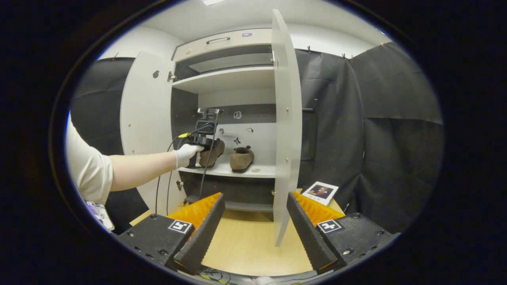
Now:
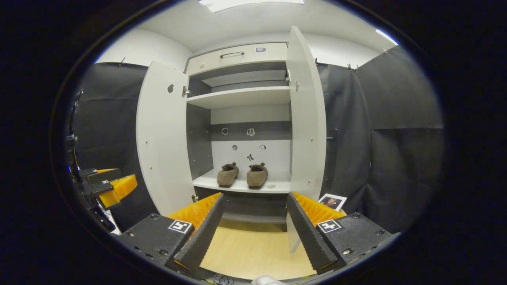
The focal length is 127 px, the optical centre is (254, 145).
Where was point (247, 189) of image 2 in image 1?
[230, 173]
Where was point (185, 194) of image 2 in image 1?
[170, 180]
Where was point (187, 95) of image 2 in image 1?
[172, 80]
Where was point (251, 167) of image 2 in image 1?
[236, 150]
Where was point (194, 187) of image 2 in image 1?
[179, 172]
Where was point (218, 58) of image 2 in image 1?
[205, 44]
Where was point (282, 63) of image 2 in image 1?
[267, 46]
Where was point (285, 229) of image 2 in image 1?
[271, 219]
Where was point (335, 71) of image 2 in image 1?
[328, 59]
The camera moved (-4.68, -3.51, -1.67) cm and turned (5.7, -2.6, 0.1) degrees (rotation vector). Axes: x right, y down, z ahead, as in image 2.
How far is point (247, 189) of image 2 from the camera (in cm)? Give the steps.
Same point in image 1: (230, 173)
Lens distortion: too large to triangulate
Estimated depth: about 51.3 cm
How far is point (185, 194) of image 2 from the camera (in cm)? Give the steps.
Same point in image 1: (170, 180)
Lens distortion: too large to triangulate
Estimated depth: about 48.3 cm
